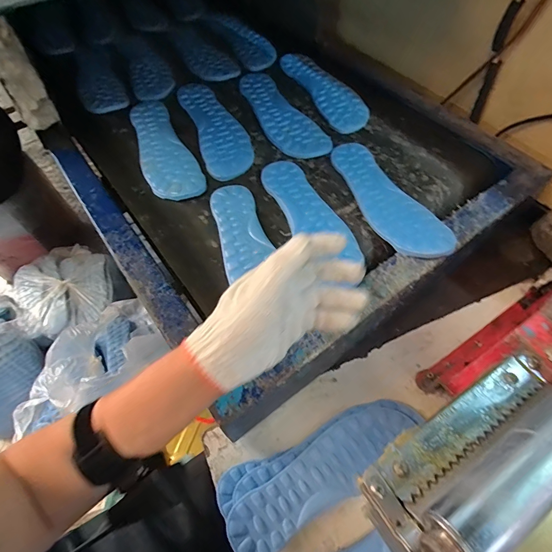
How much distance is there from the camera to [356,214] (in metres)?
0.52

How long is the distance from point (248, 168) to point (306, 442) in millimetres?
405

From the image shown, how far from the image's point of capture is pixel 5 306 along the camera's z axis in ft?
3.28

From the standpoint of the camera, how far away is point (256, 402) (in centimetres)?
38.0

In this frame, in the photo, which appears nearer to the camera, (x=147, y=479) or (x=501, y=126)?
(x=147, y=479)

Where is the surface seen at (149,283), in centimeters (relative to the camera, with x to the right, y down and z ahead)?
(-16.0, 1.0, 45.7)

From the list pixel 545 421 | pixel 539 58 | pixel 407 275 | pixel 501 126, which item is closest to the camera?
pixel 545 421

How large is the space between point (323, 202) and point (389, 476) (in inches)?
14.49

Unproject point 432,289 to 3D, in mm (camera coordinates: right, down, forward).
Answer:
(240, 21, 557)

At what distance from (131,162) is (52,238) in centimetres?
81.5

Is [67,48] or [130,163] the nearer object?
[130,163]

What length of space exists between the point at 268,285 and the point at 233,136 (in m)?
0.43

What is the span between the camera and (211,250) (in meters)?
0.49

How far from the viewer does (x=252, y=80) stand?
0.71 metres

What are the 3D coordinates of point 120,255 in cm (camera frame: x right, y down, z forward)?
(-20.7, -2.8, 48.3)

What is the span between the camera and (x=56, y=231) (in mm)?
1207

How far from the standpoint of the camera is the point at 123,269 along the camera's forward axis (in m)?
0.47

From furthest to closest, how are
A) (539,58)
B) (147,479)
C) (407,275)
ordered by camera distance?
1. (539,58)
2. (407,275)
3. (147,479)

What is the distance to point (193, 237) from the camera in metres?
0.50

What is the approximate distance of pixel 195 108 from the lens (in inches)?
26.02

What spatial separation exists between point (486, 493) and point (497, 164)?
0.52 metres

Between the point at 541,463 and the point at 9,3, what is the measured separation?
447 millimetres

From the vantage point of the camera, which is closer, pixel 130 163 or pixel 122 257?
pixel 122 257
